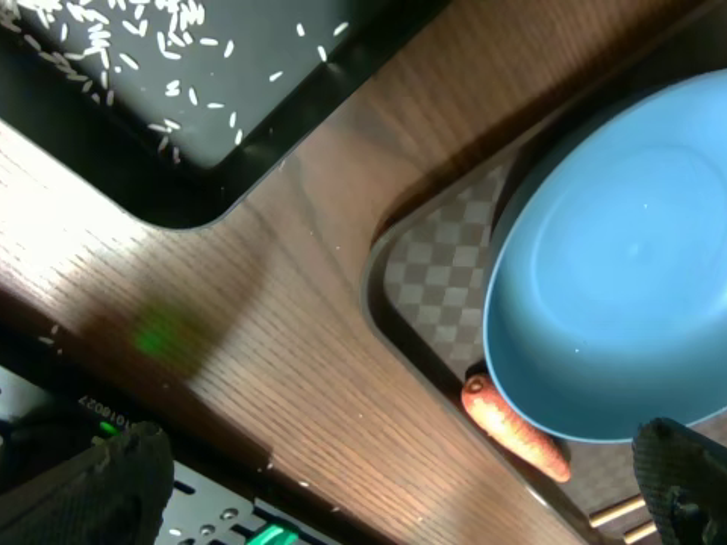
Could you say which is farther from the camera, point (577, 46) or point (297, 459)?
point (297, 459)

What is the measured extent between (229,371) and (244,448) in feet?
0.20

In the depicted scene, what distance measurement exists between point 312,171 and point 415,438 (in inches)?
7.52

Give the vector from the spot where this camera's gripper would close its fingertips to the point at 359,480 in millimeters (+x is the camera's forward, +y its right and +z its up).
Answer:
(240, -8, -108)

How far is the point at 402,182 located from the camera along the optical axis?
9.07 inches

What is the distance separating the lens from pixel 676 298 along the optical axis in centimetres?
27.4

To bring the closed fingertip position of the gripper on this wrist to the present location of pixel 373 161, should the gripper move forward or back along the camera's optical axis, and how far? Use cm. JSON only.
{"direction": "forward", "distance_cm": 12.9}

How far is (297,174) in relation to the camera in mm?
223

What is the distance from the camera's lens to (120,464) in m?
0.09

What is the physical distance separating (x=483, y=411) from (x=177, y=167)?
20.1 cm

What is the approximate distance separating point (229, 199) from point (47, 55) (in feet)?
0.26

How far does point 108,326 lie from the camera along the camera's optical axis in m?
0.25

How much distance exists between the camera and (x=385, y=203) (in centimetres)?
23.5

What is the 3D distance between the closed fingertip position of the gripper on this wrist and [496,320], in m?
0.15

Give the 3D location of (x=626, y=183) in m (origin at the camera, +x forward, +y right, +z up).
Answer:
(0.236, 0.131, 0.044)

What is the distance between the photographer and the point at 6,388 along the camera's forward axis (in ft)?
0.75

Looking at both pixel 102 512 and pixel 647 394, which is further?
pixel 647 394

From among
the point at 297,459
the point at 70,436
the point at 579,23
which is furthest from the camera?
the point at 297,459

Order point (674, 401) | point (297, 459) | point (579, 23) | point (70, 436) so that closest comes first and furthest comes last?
point (579, 23) → point (70, 436) → point (674, 401) → point (297, 459)

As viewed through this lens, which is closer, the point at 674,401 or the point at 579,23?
the point at 579,23

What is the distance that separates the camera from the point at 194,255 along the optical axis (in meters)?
0.24

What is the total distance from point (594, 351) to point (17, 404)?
300 mm

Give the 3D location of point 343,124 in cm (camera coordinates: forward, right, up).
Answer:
(21.4, -0.8, 6.4)

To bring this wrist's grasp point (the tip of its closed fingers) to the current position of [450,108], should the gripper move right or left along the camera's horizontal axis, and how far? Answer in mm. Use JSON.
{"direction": "right", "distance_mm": 33}

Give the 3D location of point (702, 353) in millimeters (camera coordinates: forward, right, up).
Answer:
(271, 197, -47)

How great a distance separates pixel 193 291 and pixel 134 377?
64 millimetres

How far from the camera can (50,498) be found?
0.07m
